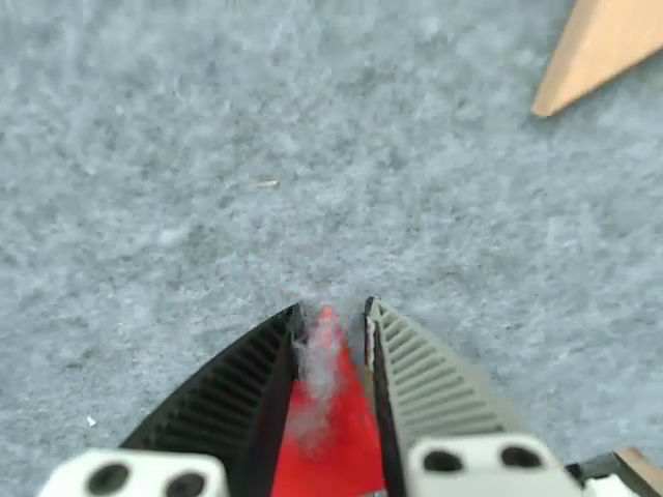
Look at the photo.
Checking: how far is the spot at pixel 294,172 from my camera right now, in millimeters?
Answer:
101 millimeters
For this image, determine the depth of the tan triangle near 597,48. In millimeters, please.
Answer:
84 millimeters
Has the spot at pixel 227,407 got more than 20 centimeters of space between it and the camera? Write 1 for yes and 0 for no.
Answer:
0
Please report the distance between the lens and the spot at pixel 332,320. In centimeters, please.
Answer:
12.0 centimeters
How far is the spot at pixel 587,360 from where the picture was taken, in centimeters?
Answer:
13.1 centimeters
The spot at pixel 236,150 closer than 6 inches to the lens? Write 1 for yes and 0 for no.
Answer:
1
